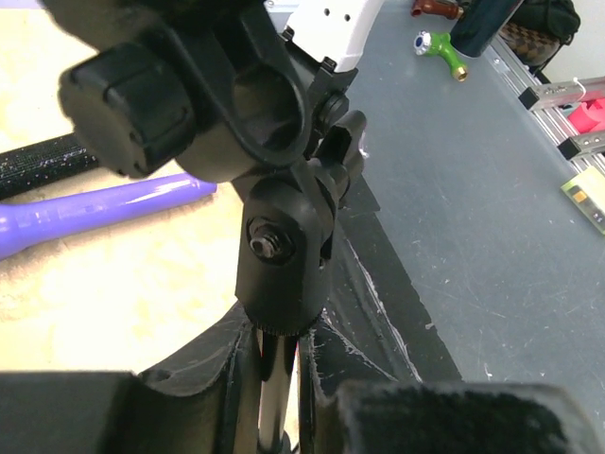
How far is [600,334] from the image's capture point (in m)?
0.495

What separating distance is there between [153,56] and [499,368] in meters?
0.471

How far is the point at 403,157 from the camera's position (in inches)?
21.68

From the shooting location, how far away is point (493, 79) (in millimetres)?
718

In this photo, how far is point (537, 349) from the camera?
0.458 meters

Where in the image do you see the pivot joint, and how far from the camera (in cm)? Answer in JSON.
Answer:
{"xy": [280, 248], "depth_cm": 8.3}

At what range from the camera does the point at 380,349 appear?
16.02 inches

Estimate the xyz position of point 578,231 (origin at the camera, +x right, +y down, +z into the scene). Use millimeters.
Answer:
(398, 6, 579)

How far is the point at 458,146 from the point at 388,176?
0.149 metres

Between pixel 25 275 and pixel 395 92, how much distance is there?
52.7 cm

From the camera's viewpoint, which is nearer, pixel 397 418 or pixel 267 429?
pixel 397 418

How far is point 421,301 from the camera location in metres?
0.445

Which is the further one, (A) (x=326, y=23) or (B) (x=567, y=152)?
(B) (x=567, y=152)

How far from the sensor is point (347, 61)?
13.88 inches

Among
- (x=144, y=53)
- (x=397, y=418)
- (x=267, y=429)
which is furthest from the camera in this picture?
(x=267, y=429)

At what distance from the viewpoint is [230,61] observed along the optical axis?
7.1 centimetres

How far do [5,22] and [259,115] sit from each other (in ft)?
1.887

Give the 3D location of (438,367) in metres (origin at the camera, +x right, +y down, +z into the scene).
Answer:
(0.139, 0.143, 0.411)
